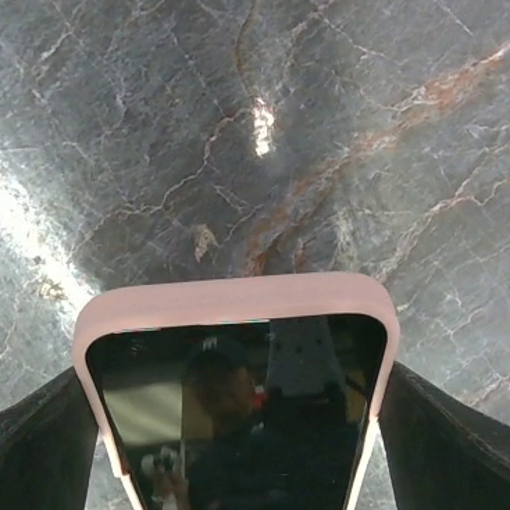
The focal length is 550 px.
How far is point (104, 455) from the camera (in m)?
0.197
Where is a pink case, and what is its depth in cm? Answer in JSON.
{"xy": [273, 296], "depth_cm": 11.7}
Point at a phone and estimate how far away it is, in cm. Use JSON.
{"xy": [236, 389], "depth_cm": 13.3}
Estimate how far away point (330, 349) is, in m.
0.125
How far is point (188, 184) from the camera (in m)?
0.149
